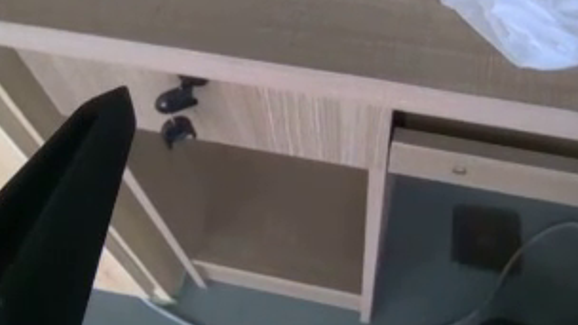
How do pixel <307, 198> and pixel <246, 103> compare, which is closer to the camera? Format: JSON
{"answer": "pixel <246, 103>"}
Distance, pixel <166, 103> to pixel <246, 103>, in inches? Format: JSON
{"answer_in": 2.3}
So which is further, pixel <88, 38> or pixel <246, 312>? Format: JSON
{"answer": "pixel <246, 312>"}
